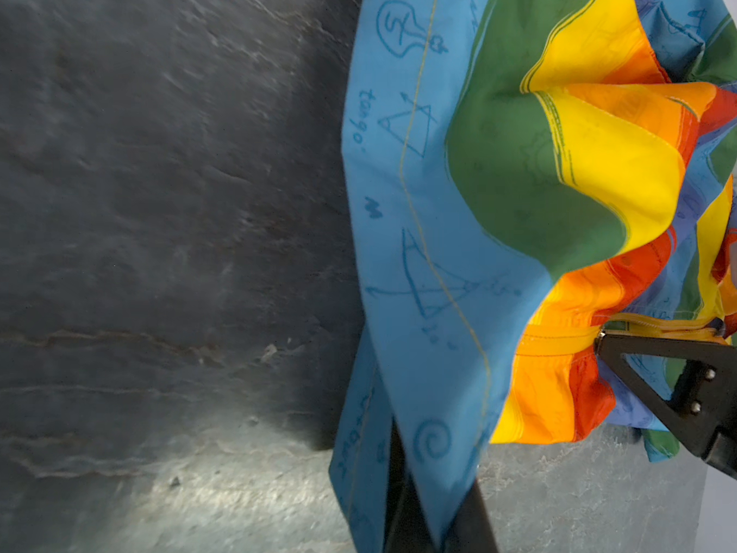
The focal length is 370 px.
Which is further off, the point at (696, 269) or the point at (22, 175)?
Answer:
The point at (696, 269).
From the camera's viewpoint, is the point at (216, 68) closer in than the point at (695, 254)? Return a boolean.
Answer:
True
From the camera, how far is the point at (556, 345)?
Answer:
0.204 meters.
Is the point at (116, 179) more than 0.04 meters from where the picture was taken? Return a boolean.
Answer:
True
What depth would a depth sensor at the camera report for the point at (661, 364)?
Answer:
0.220 meters.
